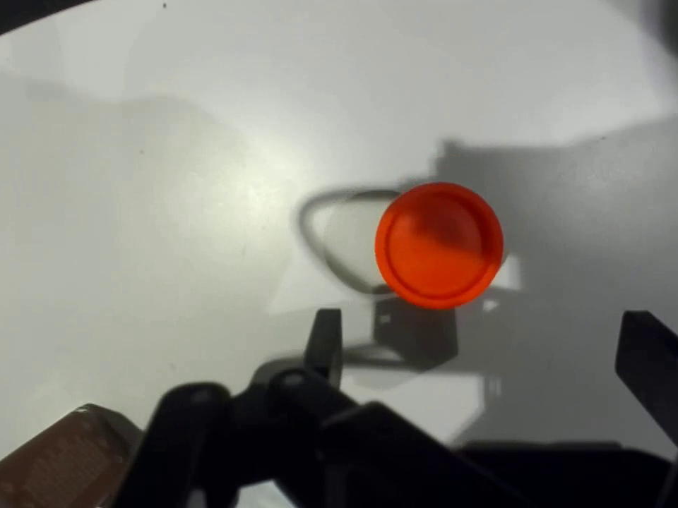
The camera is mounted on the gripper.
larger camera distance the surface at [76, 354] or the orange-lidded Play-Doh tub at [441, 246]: the surface at [76, 354]
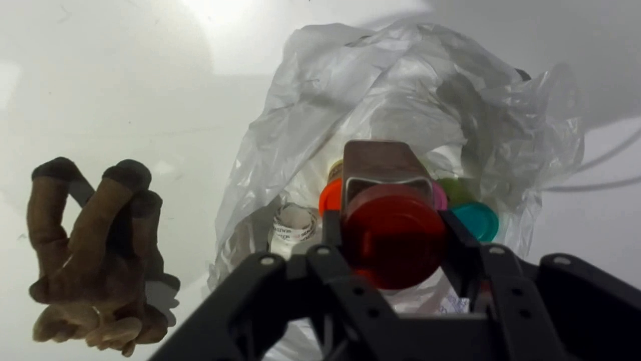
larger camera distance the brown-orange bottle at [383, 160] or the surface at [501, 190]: the surface at [501, 190]
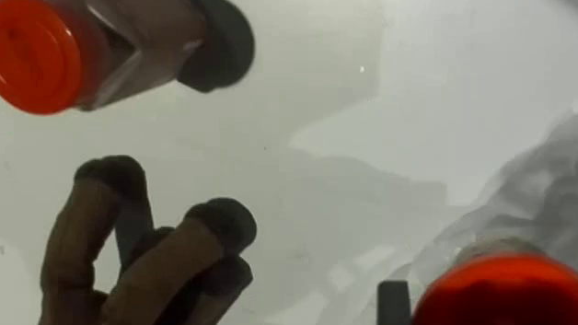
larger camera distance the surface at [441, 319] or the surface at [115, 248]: the surface at [115, 248]
